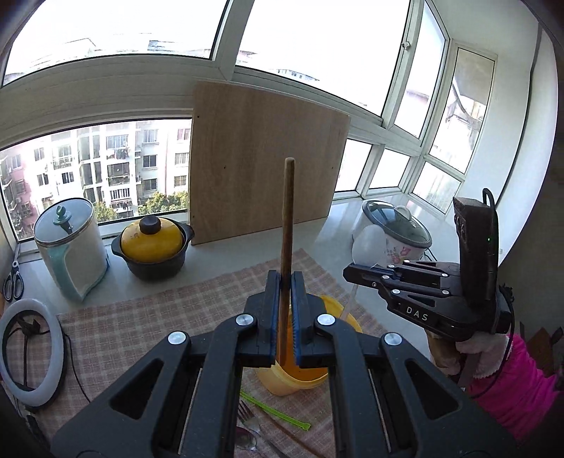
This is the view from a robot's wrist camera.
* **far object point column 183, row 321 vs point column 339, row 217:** point column 339, row 217
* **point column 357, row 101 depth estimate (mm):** 828
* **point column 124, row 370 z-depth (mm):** 228
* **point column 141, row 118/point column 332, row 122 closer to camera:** point column 141, row 118
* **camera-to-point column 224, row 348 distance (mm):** 63
